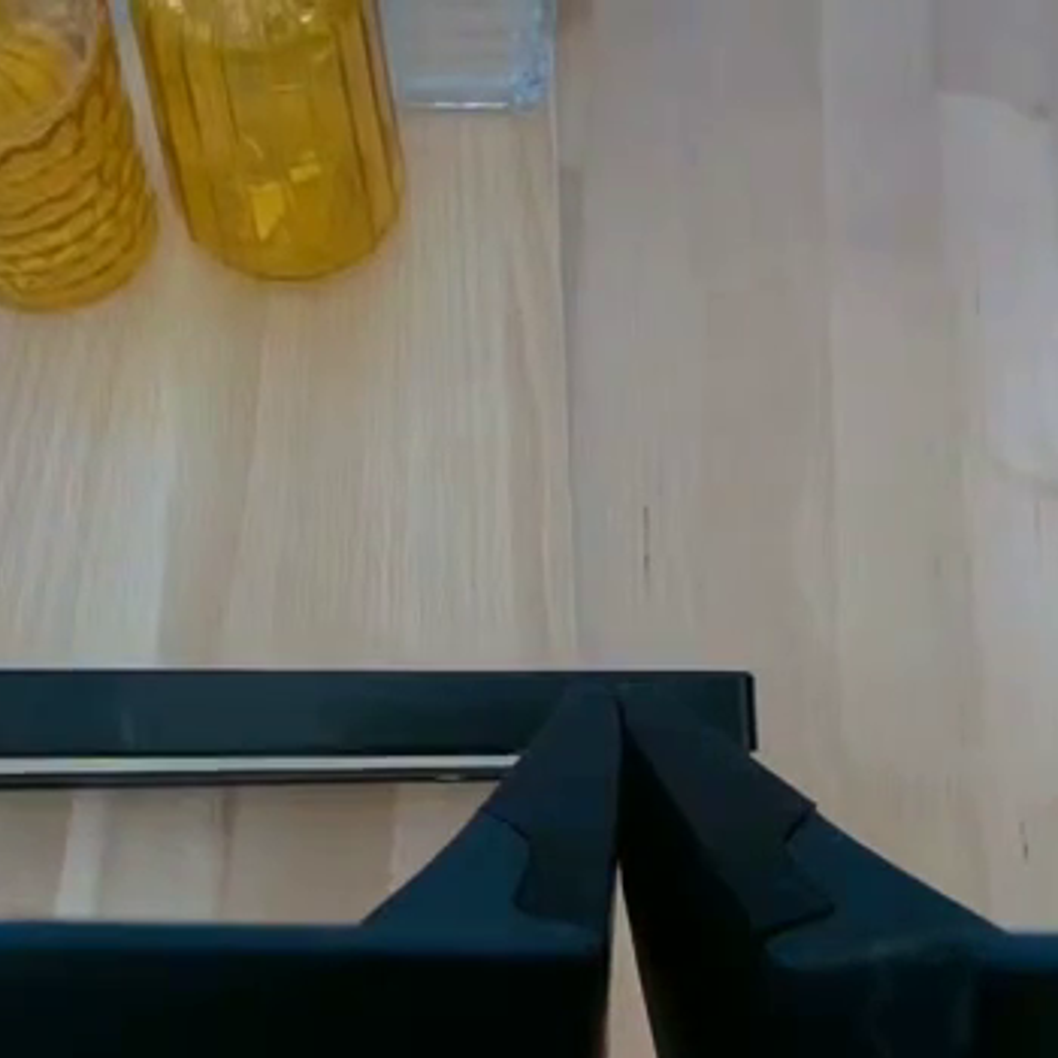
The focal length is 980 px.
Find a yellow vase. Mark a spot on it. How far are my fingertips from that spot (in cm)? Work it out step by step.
Where the fingertips would meet: pixel (606, 725), depth ≈ 11.0 cm
Yellow vase: pixel (261, 64), depth ≈ 20.3 cm
Forward = object depth - fingertip depth = 20.3 - 11.0 = 9.3 cm
Right of the fingertips ≈ -6.3 cm
Down from the fingertips ≈ -12.1 cm
Total distance = √(forward² + right² + down²) = √(9.3² + (-6.3)² + (-12.1)²) = 16.5 cm
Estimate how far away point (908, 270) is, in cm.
36.4
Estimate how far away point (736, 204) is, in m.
0.36
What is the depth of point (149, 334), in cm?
27.1
